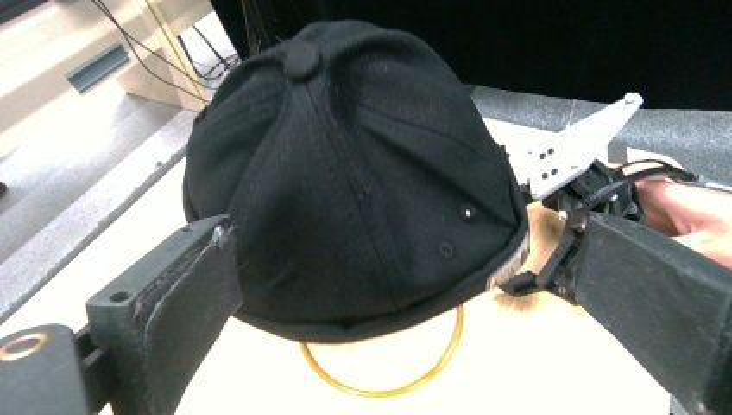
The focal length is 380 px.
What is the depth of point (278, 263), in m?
0.165
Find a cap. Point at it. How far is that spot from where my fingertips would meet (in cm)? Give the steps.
Where the fingertips would meet: at (398, 232), depth: about 11.4 cm
Cap: at (349, 165), depth: about 14.8 cm
Forward = object depth - fingertip depth = 14.8 - 11.4 = 3.4 cm
Right of the fingertips: about -1.6 cm
Down from the fingertips: about -2.4 cm
Straight-line distance = sqrt(forward^2 + right^2 + down^2) = sqrt(3.4^2 + (-1.6)^2 + (-2.4)^2) = 4.5 cm
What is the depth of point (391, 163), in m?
0.170
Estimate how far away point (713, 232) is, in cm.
26.2
